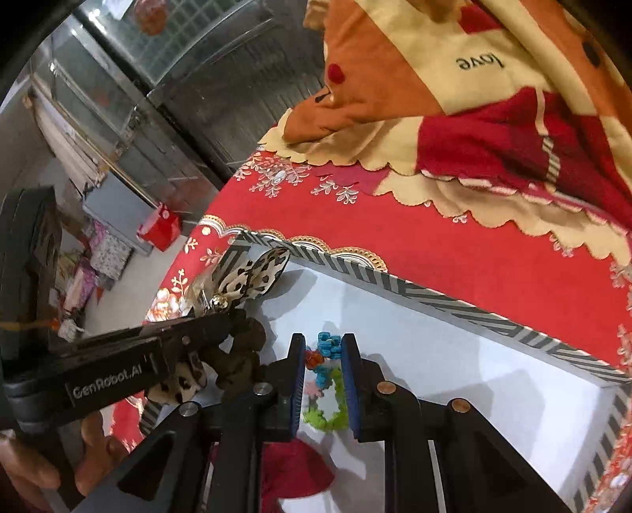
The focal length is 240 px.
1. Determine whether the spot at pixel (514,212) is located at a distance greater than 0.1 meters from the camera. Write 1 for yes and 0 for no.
1
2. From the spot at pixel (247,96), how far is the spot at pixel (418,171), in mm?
Somewhere around 622 millimeters.
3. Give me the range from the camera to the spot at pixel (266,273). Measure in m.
The spot at pixel (266,273) sits about 0.172 meters away.
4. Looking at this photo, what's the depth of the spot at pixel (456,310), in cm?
Approximately 11.8 centimeters.
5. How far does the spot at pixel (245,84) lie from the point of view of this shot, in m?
0.488 meters or so.
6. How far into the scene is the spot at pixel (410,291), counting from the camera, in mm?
132 millimeters.
